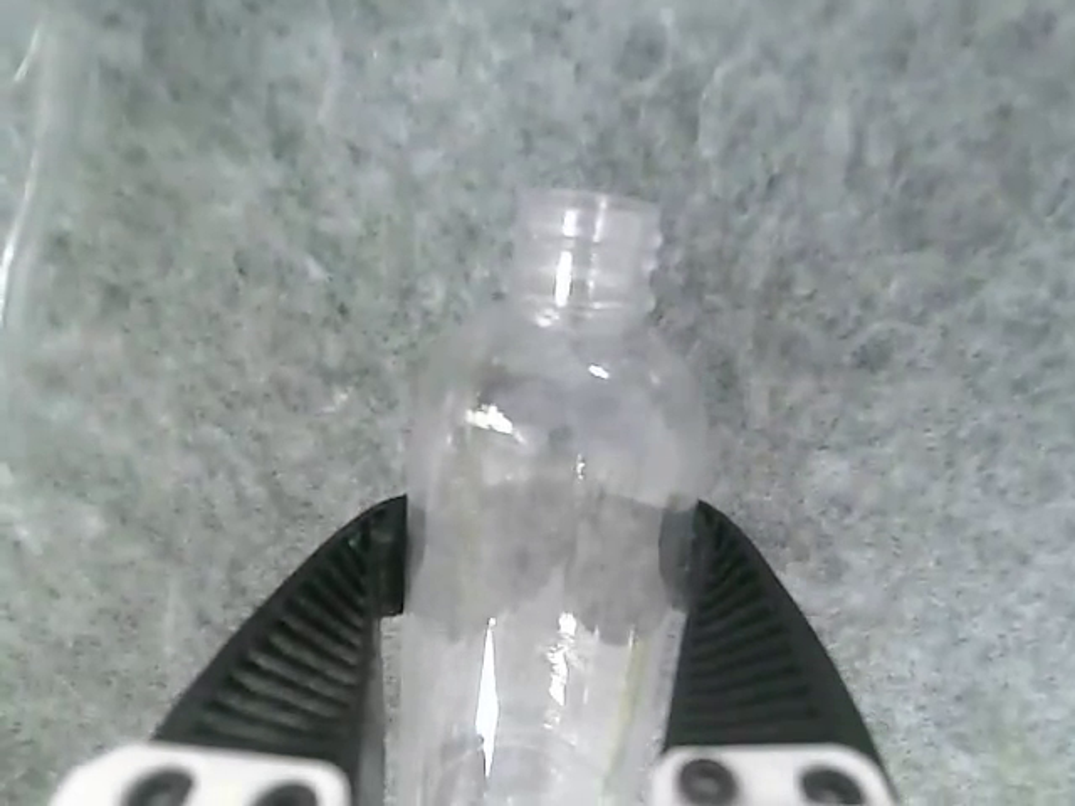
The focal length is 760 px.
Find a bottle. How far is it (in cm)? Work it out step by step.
Position in the image: (558, 457)
Edges: (409, 495), (694, 506)
Span in pixels = √((694 - 409)² + (506 - 495)²) = 285 px
Actual span ≈ 4.9 cm
Distance from the camera = focal length · actual span / span in pixels = 760 · 4.9 / 285 = 13.1 cm
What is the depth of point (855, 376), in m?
0.126
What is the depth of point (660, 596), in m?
0.135
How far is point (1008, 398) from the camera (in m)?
0.127
